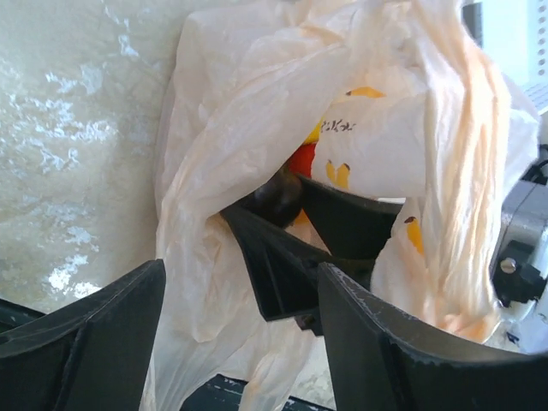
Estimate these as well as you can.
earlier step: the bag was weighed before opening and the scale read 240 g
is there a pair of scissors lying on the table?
no, there isn't

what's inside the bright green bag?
the bag isn't green, it's a whitish see-through one, with some red, yellow and dark things in it.

How far off is the spot located at (276, 197) from whoever took this picture? (in cm)
26.2 centimetres

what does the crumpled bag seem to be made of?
thin plastic

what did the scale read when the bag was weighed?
it read 240 g.

